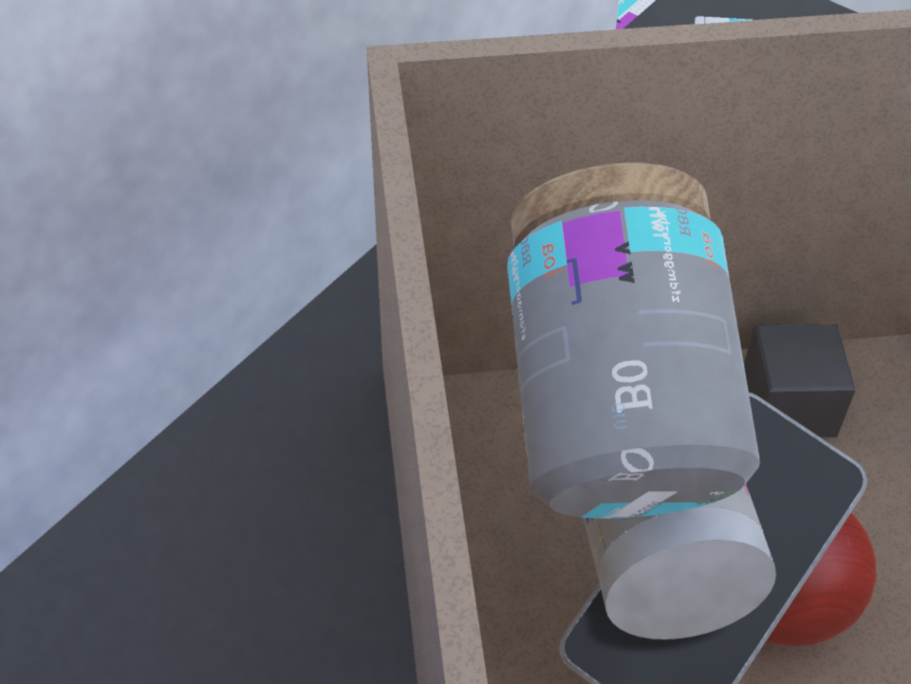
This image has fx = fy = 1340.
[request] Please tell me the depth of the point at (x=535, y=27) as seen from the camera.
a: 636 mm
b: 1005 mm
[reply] b
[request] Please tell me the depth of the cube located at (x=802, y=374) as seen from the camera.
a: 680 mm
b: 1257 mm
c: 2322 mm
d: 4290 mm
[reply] a
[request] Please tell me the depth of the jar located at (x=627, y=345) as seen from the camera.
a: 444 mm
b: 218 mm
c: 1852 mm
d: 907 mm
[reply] a
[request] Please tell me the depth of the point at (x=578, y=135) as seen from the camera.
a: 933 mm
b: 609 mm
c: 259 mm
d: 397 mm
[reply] b
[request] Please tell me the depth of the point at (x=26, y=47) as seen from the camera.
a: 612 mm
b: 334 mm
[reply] a
